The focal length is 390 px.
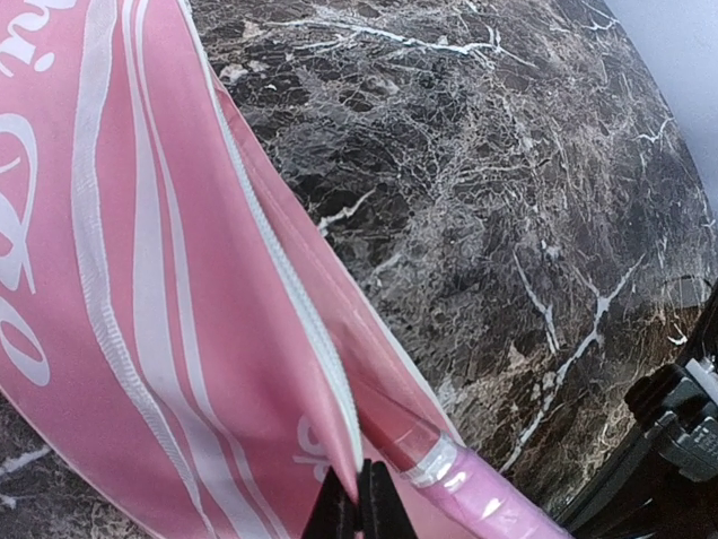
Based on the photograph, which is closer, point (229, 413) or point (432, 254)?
point (229, 413)

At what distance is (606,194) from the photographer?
11.11 inches

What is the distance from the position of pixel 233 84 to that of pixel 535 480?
289mm

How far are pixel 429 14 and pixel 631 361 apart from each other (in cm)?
31.6

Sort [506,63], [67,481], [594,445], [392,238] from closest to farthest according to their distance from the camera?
[67,481] → [392,238] → [594,445] → [506,63]

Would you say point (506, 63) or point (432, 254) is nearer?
point (432, 254)

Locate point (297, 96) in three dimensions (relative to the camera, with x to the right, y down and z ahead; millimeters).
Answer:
(-32, -92, 190)

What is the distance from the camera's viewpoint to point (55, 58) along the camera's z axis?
13.8 centimetres

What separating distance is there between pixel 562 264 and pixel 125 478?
0.908ft

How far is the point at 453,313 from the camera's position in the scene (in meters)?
0.199

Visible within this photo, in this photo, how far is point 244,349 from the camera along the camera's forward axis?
141 millimetres

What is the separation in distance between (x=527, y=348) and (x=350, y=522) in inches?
6.98

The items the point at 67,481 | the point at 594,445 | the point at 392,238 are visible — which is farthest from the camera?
the point at 594,445

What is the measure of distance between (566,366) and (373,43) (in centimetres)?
24.3

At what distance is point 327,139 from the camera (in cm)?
19.2

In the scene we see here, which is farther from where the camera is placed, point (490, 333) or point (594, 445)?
point (594, 445)

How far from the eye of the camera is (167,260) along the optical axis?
0.144 metres

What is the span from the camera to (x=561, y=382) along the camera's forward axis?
222mm

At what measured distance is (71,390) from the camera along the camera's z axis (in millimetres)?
121

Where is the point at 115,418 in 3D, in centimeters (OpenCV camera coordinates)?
(-9.6, 5.9, 12.5)

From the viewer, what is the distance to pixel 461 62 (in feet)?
0.801

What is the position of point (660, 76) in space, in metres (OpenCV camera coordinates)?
(0.472, -0.300, 0.424)

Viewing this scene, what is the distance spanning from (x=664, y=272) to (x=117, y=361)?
17.31 inches
